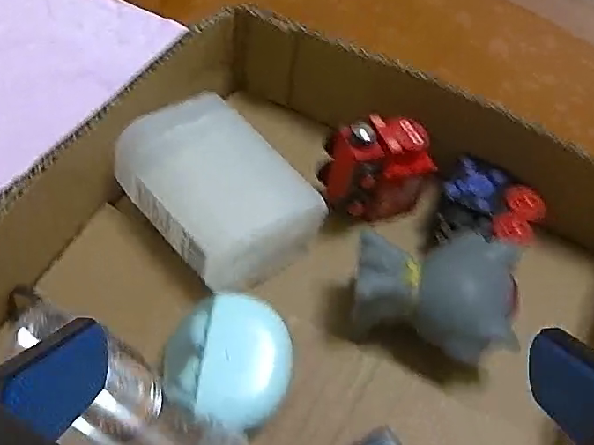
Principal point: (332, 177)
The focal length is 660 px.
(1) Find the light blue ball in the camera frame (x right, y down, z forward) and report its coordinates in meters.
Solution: (-0.036, 0.072, 0.247)
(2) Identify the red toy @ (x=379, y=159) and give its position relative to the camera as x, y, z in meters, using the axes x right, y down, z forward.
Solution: (0.027, -0.009, 0.299)
